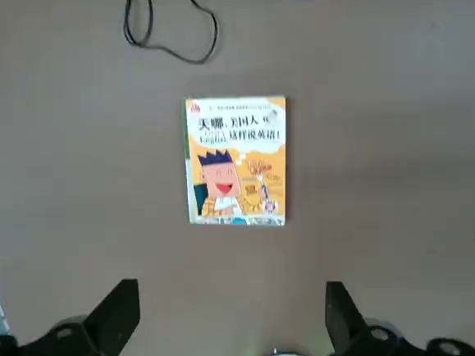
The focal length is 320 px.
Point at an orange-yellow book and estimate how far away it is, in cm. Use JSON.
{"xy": [237, 162], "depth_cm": 58.8}
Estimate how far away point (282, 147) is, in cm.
57.1
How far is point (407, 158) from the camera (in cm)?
57.8
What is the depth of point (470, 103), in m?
0.542
